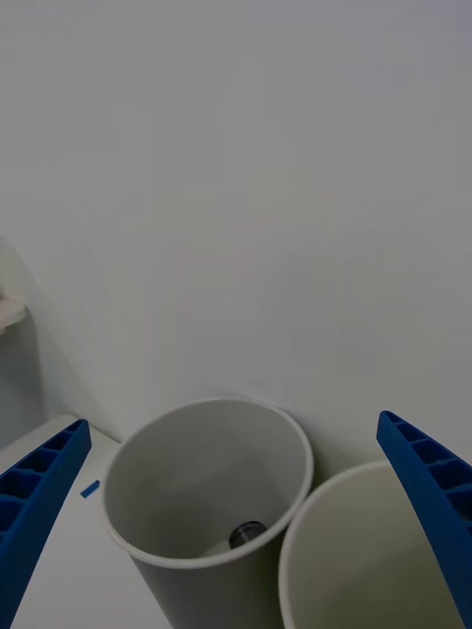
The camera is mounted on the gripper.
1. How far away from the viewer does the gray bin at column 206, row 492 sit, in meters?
Close to 0.497 meters.
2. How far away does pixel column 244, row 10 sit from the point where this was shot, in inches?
About 11.8 inches.
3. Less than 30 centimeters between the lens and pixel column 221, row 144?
no
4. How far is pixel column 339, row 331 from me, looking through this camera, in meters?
0.355 meters, roughly.
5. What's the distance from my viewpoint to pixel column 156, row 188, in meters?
Looks like 0.431 meters.
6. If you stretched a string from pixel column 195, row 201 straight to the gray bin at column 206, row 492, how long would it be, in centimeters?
They're about 36.0 centimeters apart.
